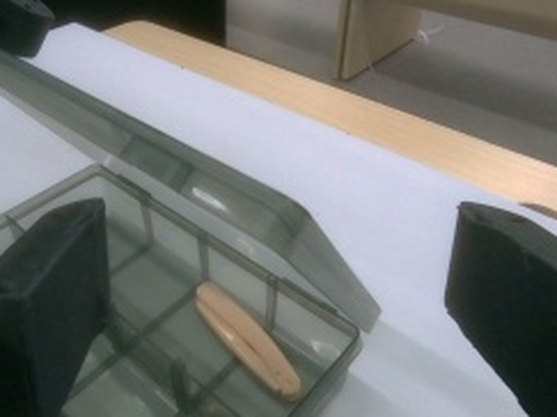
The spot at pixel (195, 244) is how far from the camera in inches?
11.1
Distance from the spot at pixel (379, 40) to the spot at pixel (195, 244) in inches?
76.1
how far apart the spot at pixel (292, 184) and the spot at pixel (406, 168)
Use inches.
3.6
